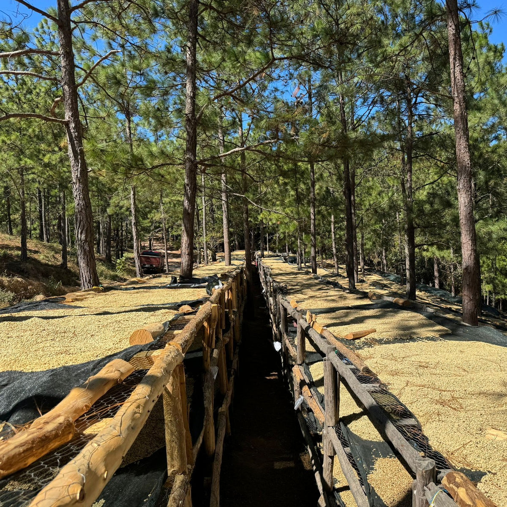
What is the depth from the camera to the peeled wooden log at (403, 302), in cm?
635.5
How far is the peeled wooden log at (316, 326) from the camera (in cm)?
375.8
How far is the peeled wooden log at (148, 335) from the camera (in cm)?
260.2
